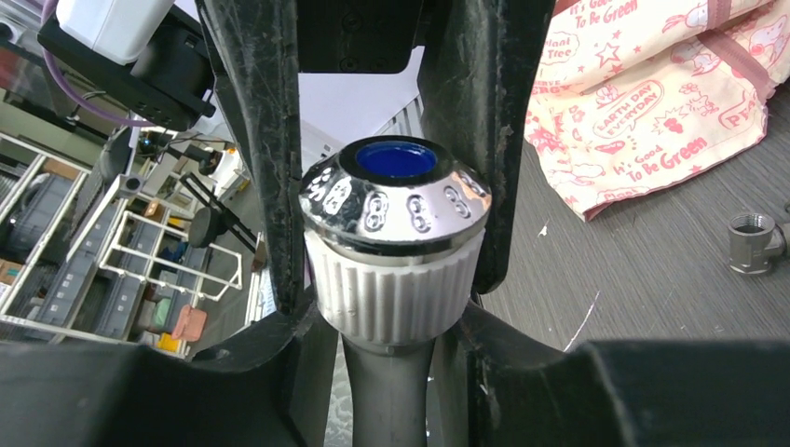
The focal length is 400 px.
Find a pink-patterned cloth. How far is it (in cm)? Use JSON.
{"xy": [662, 70], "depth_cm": 42.2}
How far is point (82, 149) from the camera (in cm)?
361.7
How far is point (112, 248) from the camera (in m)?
3.239
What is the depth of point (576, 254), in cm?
41.9
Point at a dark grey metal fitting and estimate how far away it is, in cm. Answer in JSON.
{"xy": [758, 239], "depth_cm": 28.0}
